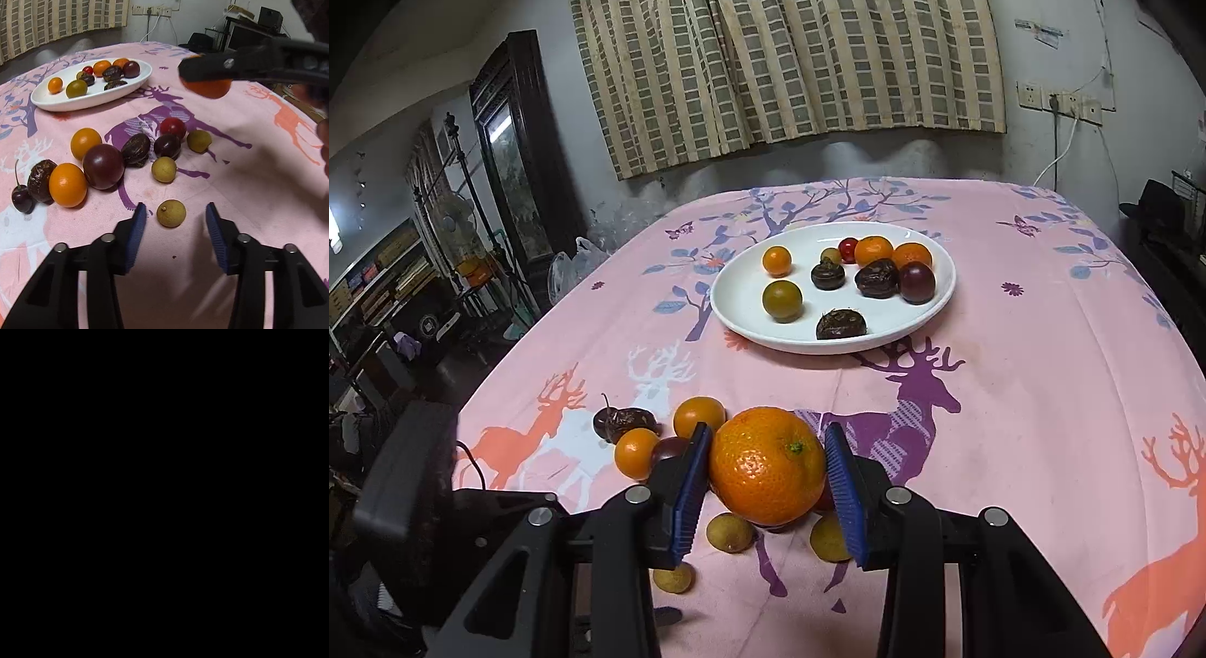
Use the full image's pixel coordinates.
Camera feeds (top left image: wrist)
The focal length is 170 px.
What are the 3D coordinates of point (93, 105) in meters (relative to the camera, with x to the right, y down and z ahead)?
(-0.107, -0.088, 0.220)

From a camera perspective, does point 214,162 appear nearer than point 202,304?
No

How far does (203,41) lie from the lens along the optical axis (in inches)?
38.52

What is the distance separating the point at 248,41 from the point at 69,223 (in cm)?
165.1

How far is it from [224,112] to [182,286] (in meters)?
0.257

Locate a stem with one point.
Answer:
[18, 183]

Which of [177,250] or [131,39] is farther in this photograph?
[131,39]

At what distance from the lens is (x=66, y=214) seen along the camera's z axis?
128 mm

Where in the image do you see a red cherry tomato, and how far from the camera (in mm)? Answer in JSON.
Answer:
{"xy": [173, 127], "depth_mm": 185}

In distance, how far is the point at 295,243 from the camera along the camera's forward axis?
11.4 centimetres

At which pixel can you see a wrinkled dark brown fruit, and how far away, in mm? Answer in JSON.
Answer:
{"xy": [41, 180], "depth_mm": 114}

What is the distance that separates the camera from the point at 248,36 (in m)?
0.976

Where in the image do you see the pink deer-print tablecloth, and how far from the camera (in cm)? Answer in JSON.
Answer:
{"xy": [257, 177], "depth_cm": 17.1}

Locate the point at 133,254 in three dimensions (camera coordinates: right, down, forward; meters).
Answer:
(-0.018, 0.049, 0.081)

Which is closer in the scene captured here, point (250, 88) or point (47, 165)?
point (47, 165)

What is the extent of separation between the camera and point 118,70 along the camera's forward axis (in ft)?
0.961

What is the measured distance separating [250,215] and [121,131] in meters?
0.177

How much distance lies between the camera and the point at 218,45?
3.917ft

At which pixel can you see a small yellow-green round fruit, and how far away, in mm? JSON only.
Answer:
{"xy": [171, 213], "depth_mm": 121}

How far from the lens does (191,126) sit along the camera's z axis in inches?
8.71

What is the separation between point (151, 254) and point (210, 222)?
0.053 m

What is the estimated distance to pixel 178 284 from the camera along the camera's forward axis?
9.9 centimetres

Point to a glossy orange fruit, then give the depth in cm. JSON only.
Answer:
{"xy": [67, 184], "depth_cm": 11.8}
